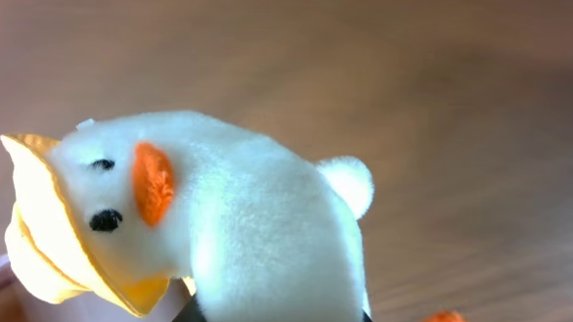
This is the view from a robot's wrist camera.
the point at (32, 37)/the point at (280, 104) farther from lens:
point at (32, 37)
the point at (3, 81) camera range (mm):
311
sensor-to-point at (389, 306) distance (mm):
215
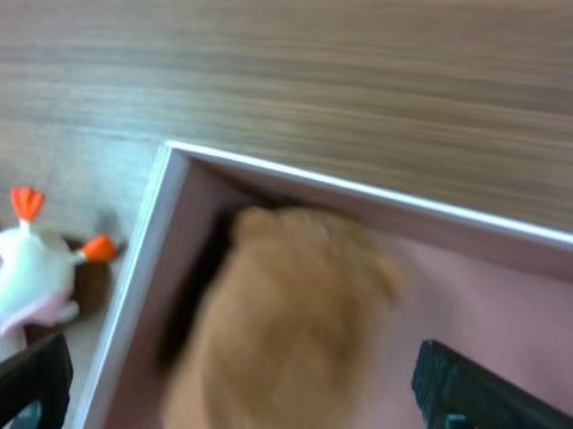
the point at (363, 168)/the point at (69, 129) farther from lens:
point at (69, 129)
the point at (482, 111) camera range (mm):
208
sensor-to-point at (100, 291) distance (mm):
227
